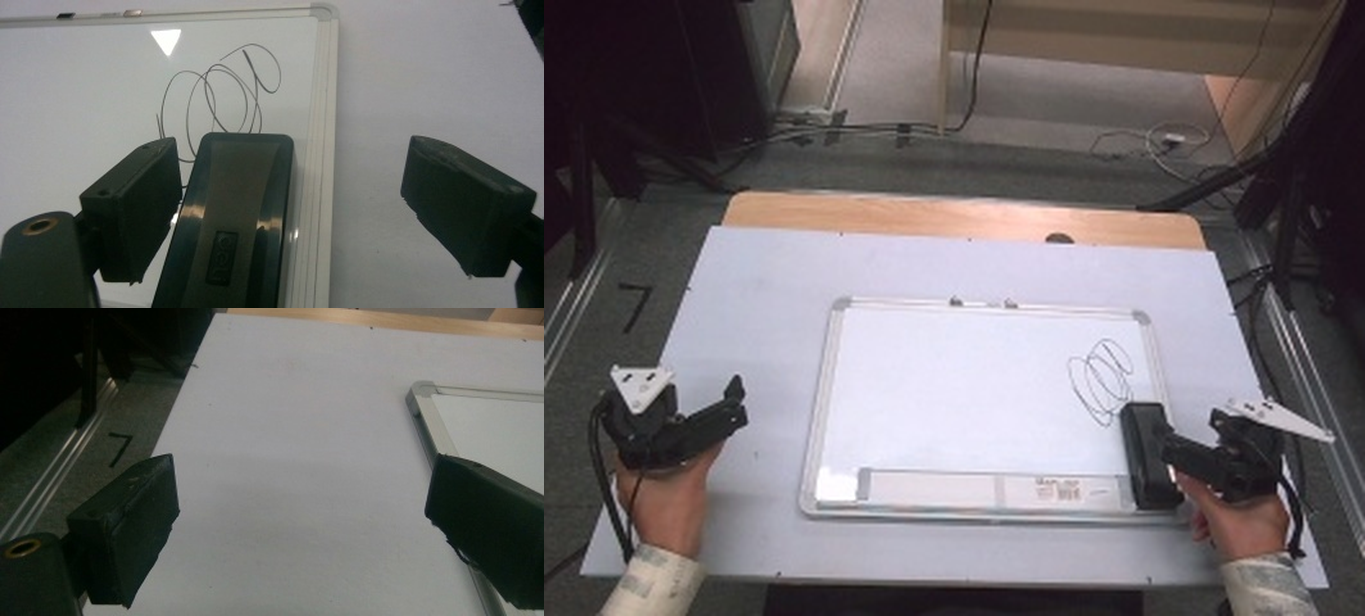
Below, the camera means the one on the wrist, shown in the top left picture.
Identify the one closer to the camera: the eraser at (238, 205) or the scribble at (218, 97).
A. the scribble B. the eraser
B
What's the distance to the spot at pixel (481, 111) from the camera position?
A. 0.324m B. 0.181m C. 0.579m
B
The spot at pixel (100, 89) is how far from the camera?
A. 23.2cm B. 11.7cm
A
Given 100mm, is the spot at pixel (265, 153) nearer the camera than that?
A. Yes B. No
B
